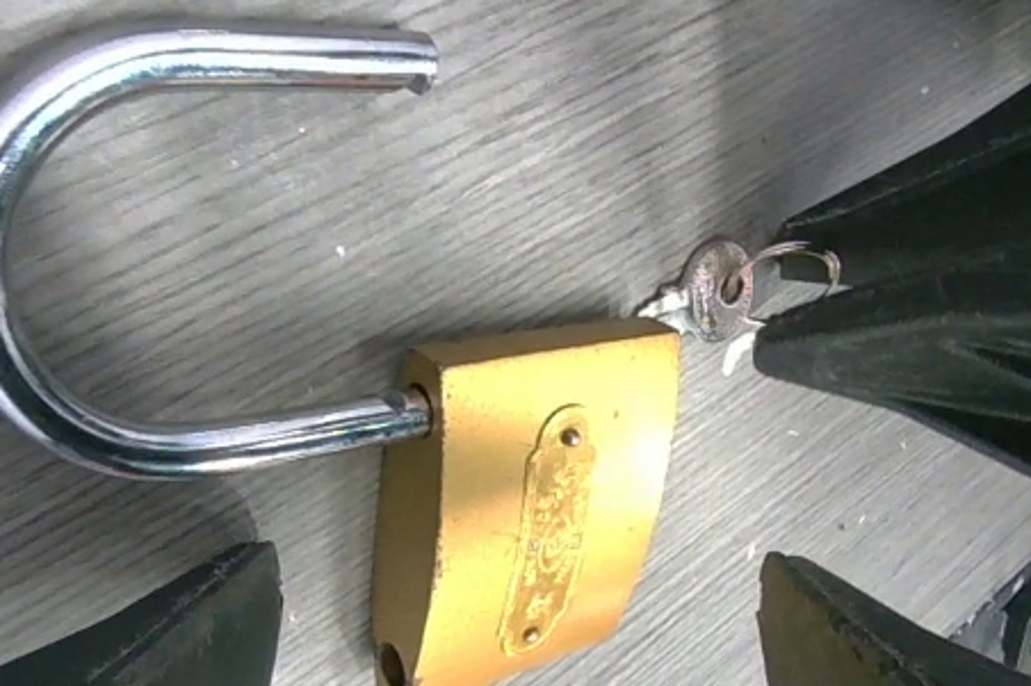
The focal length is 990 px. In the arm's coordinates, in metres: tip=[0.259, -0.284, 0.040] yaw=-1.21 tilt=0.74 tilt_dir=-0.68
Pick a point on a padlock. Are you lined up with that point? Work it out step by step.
Padlock: at (523, 420)
Spot straight below the gripper: (475, 539)
Error right in the image ≈ 0.010 m
Error up in the image ≈ 0.018 m
Image right, in the arm's axes = (cos(yaw), sin(yaw)) = (cos(-1.21), sin(-1.21)) = (0.353, -0.936)
Image up, in the arm's axes = (-sin(yaw), cos(yaw)) = (0.936, 0.353)
Move = error right * image right + error up * image up = 0.010 * (0.353, -0.936) + 0.018 * (0.936, 0.353) = (0.020, -0.003) m
New position = tip + move = (0.259, -0.284) + (0.020, -0.003) = (0.279, -0.287) m
Length of the move = sqrt(0.020^2 + (-0.003)^2) = 0.02022 m
Lined up (within 0.02 m)? 0.02022 >= 0.02, so no
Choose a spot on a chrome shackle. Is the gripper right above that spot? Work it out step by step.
Chrome shackle: at (147, 58)
Spot straight below the gripper: (475, 539)
Error right in the image ≈ -0.034 m
Error up in the image ≈ 0.074 m
Image right, in the arm's axes = (cos(yaw), sin(yaw)) = (cos(-1.21), sin(-1.21)) = (0.353, -0.936)
Image up, in the arm's axes = (-sin(yaw), cos(yaw)) = (0.936, 0.353)
Move = error right * image right + error up * image up = -0.034 * (0.353, -0.936) + 0.074 * (0.936, 0.353) = (0.057, 0.058) m
New position = tip + move = (0.259, -0.284) + (0.057, 0.058) = (0.316, -0.226) m
Length of the move = sqrt(0.057^2 + 0.058^2) = 0.081 m
Lined up (within 0.02 m)? 0.081 >= 0.02, so no
